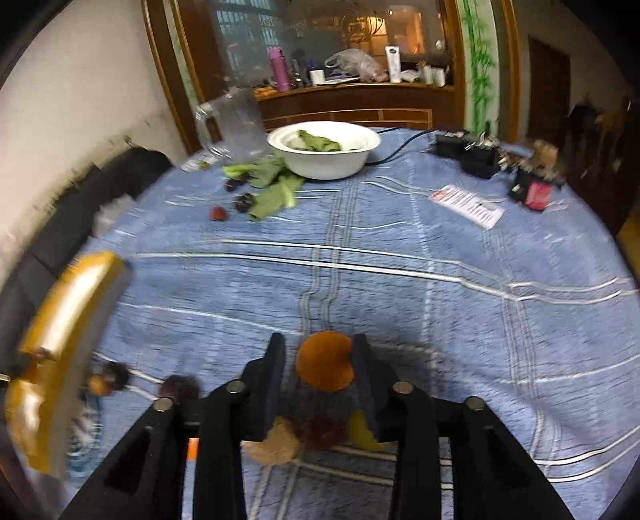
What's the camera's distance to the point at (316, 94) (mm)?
790mm
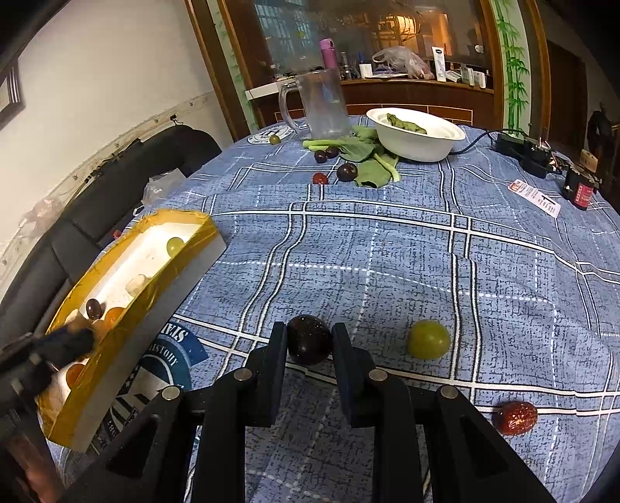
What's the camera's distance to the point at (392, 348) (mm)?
136mm
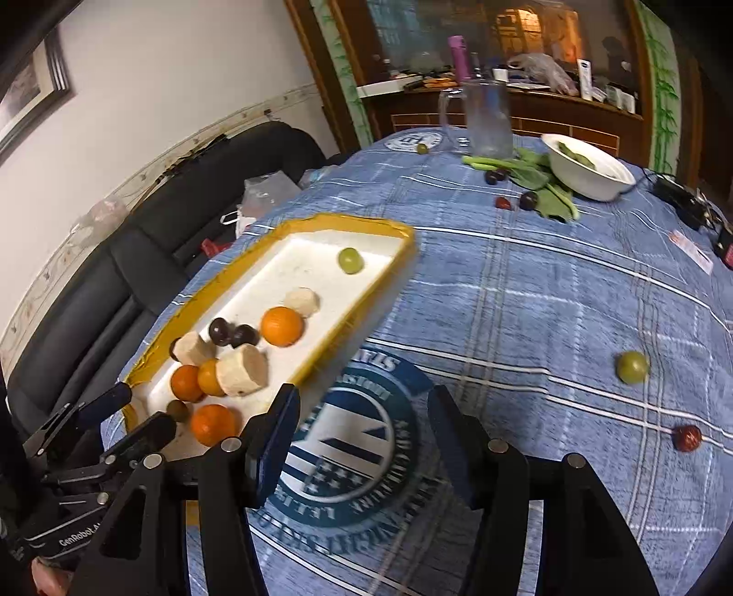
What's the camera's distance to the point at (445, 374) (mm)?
184mm
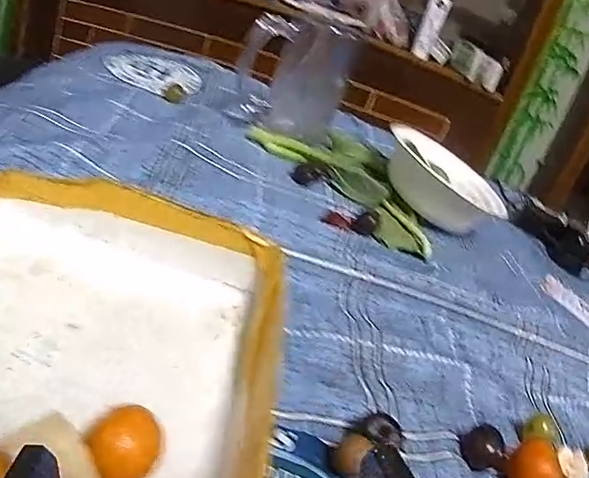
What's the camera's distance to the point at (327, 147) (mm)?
611mm
